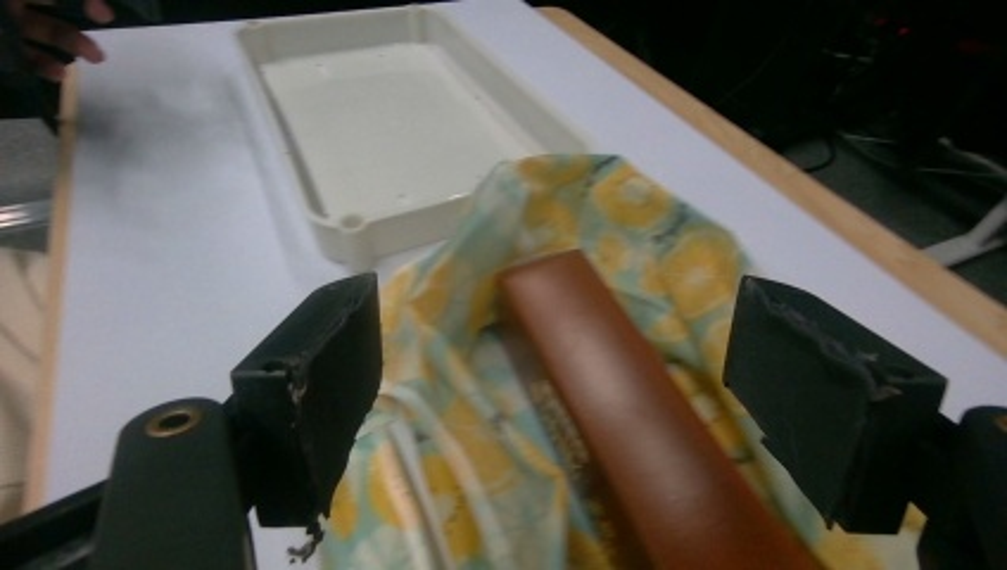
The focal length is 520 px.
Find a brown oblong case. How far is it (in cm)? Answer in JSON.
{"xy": [630, 416], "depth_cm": 20.8}
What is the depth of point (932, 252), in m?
1.34
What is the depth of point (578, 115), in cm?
48.6
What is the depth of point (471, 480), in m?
0.21
